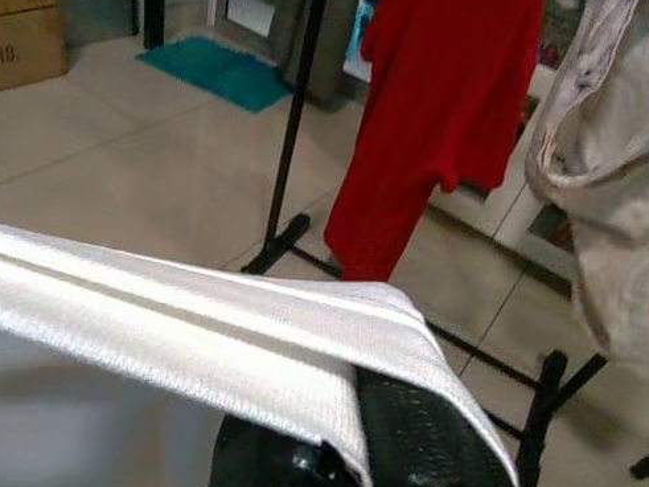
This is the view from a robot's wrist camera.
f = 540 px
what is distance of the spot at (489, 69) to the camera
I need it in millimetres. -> Looks like 677 mm.
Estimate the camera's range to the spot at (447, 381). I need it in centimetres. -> It's 7.0 cm away.
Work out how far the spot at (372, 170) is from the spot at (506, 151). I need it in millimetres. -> That's roughly 228 mm.
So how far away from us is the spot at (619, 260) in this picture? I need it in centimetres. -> Approximately 71.0 cm.
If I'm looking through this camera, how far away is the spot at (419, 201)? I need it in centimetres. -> 84.4 cm or so.
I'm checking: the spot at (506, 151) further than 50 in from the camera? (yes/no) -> No.
